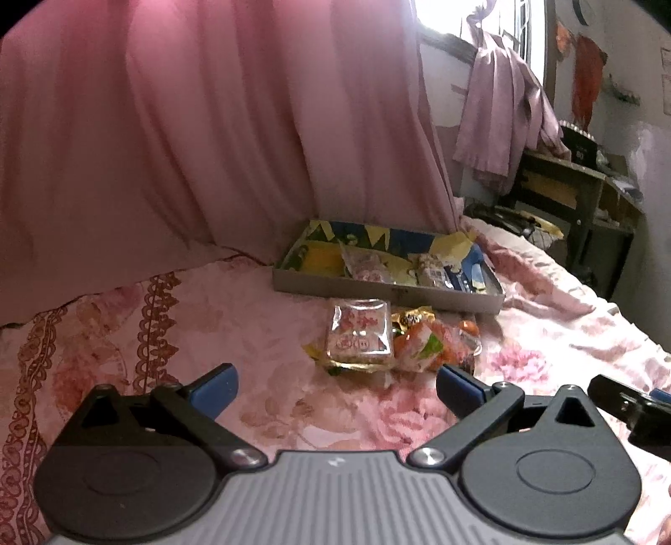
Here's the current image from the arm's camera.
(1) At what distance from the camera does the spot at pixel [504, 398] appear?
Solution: 83 mm
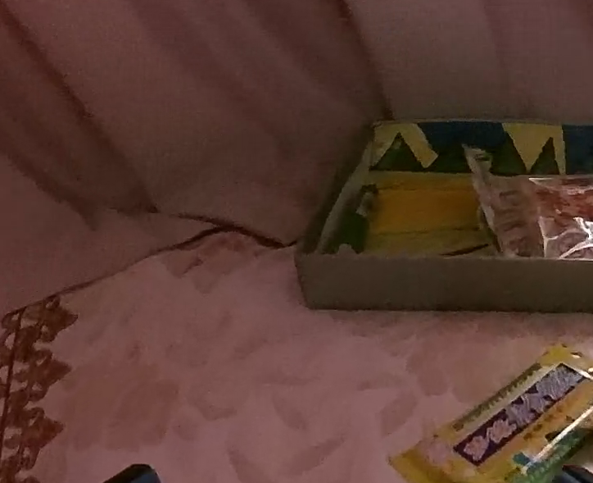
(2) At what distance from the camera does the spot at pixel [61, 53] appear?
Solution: 411 mm
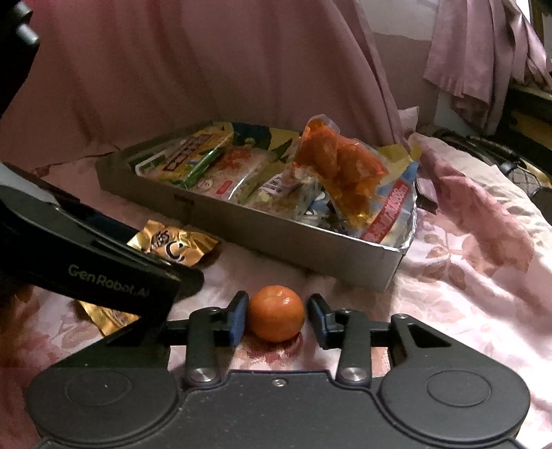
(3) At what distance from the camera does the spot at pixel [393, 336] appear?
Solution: 81 mm
